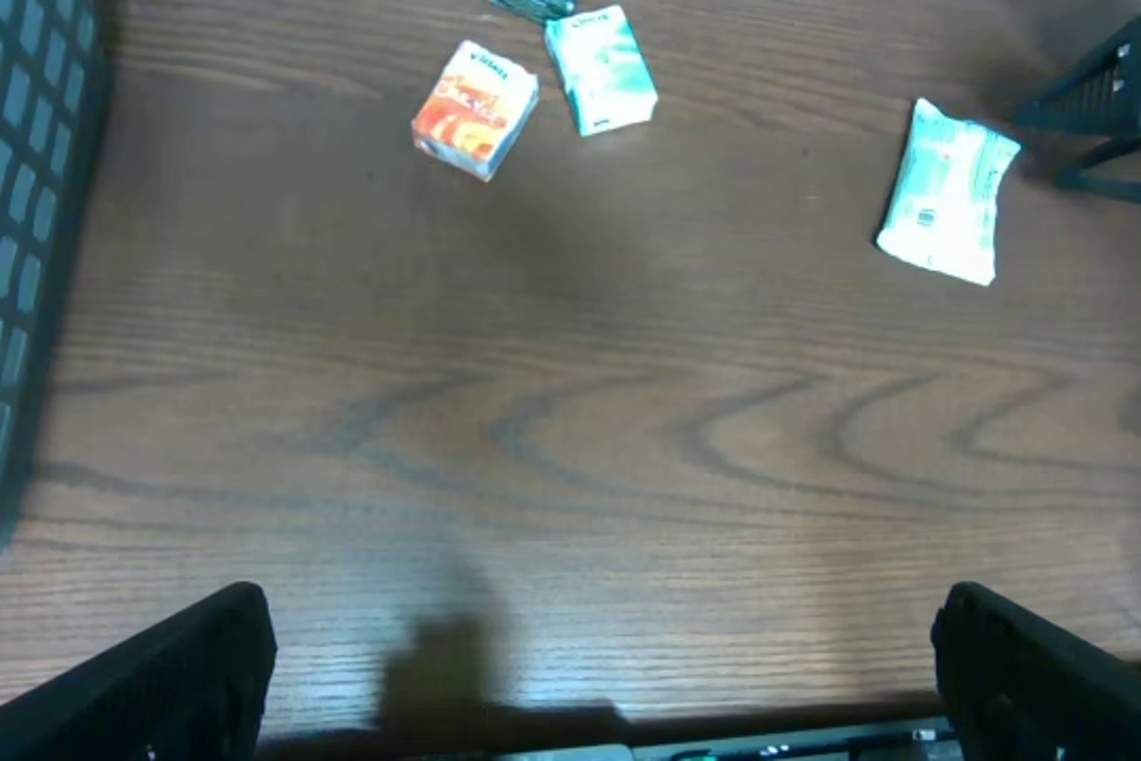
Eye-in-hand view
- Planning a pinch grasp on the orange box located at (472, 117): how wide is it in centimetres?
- 5.6 cm
